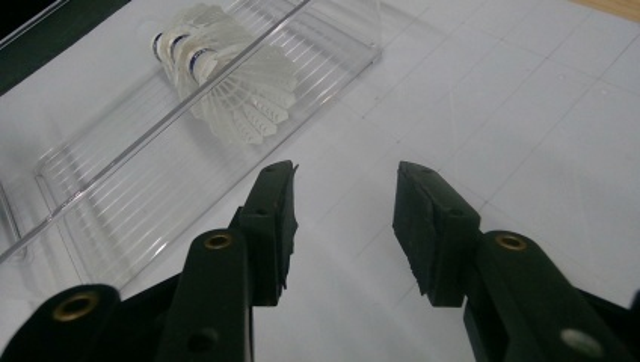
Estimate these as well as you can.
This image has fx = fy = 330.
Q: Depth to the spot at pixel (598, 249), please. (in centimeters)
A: It's about 15.3 cm away.
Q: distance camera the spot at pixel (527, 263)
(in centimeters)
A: 6.4 cm or so.
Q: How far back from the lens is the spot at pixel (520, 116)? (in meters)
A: It's about 0.190 m away.
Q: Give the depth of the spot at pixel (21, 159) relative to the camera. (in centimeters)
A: Approximately 27.6 cm.
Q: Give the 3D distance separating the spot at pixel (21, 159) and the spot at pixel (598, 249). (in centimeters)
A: It's about 40.6 cm.
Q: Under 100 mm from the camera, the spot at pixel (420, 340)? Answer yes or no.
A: no
